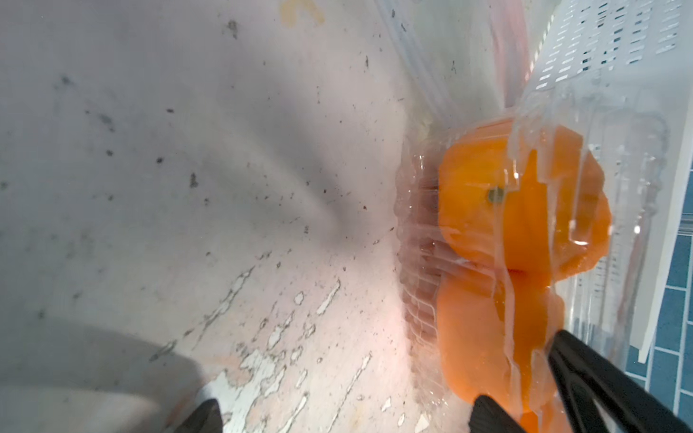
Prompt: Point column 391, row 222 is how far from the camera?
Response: ~6.5 inches

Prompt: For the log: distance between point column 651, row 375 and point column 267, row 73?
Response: ~34.8 inches

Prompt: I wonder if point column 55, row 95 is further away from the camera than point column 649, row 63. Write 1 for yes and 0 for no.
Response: 0

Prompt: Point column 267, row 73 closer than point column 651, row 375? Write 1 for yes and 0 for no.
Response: 1

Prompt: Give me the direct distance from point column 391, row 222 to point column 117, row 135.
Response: ~4.7 inches

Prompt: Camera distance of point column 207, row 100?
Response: ~3.7 inches

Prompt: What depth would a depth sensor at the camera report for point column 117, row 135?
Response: ~3.1 inches

